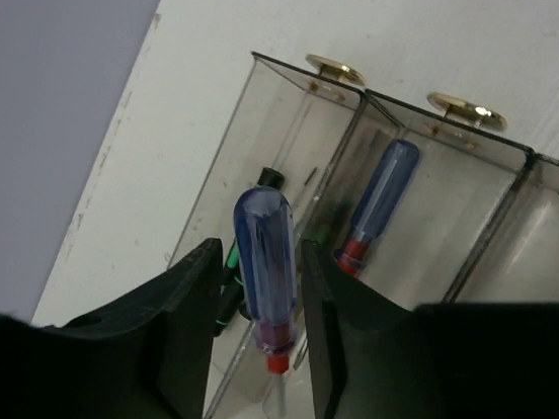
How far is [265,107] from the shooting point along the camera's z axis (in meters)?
0.302

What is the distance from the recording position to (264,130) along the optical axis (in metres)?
0.301

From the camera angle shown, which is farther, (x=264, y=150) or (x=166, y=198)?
(x=166, y=198)

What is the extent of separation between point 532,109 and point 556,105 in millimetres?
10

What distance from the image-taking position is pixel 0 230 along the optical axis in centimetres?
40.6

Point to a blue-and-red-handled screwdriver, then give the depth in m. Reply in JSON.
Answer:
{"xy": [266, 261], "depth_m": 0.133}

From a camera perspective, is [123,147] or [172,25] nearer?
[172,25]

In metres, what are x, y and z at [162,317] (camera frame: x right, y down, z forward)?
(-0.023, 0.021, 0.078)

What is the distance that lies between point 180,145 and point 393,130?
0.197 m

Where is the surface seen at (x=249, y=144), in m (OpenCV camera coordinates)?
(-0.023, -0.051, 0.309)

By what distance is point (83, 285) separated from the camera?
1.387 ft

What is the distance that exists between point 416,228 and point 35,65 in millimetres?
357

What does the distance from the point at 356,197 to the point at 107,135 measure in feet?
0.992

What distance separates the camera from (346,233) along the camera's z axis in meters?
0.248

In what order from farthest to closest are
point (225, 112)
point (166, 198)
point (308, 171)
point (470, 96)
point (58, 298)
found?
point (58, 298)
point (166, 198)
point (225, 112)
point (308, 171)
point (470, 96)

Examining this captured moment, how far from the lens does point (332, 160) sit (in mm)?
243

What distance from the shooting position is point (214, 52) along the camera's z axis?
0.342 metres

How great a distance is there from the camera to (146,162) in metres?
0.381
